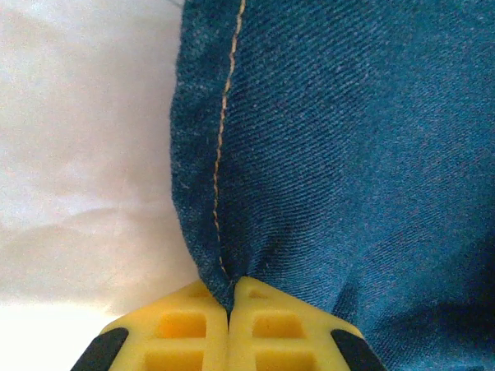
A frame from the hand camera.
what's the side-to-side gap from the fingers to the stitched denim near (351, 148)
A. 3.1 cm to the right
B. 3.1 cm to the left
A
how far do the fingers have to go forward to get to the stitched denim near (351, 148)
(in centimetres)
0.8 cm.
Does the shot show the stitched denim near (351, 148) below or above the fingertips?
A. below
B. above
B
